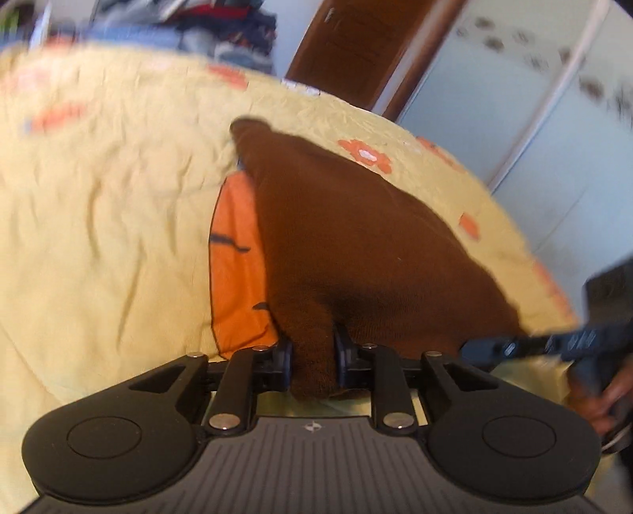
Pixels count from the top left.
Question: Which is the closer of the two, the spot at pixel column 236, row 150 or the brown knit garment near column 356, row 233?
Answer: The brown knit garment near column 356, row 233 is closer.

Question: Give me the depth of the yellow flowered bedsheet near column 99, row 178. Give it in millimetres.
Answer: 173 mm or so.

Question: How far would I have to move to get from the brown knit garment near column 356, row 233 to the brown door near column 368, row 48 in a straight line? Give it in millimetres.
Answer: I get 2849 mm.

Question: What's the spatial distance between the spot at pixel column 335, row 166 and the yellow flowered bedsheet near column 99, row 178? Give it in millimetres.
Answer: That's roughly 200 mm.

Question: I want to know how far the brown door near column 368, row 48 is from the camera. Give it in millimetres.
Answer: The brown door near column 368, row 48 sits about 2170 mm away.

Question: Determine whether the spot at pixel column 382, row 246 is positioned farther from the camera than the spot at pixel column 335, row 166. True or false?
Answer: False.

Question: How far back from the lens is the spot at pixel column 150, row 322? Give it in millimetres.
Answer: The camera is 132 mm from the spot at pixel column 150, row 322.

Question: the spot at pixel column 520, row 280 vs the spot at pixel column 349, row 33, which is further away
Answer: The spot at pixel column 349, row 33 is the farther one.

